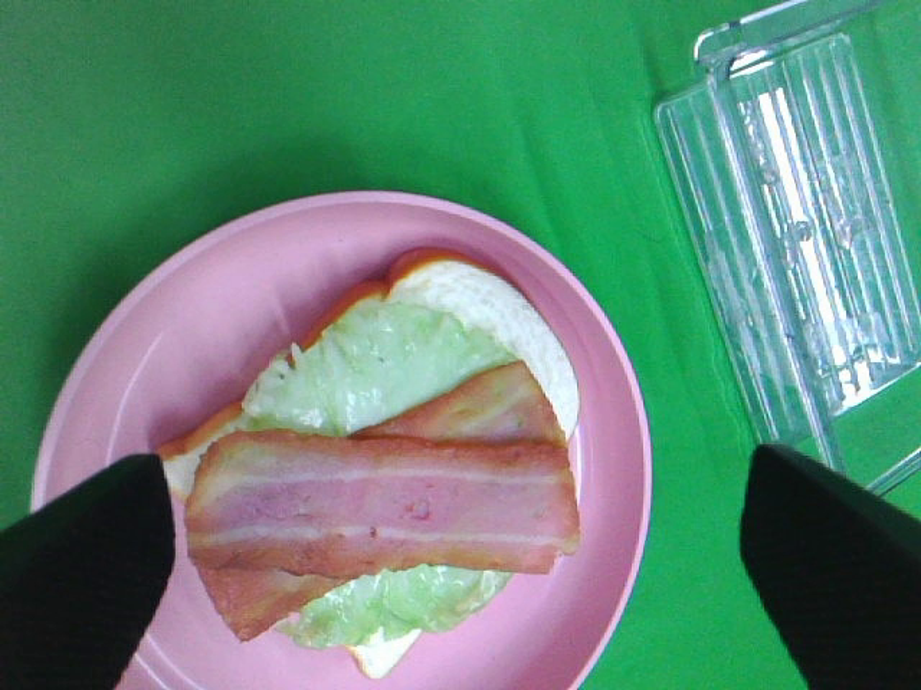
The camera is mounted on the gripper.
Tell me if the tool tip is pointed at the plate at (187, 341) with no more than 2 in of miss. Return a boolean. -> False
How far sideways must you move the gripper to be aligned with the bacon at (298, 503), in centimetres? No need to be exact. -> Left: 5 cm.
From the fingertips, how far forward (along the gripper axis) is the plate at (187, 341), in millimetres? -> 114 mm.
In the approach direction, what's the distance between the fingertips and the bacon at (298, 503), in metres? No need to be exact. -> 0.09 m.
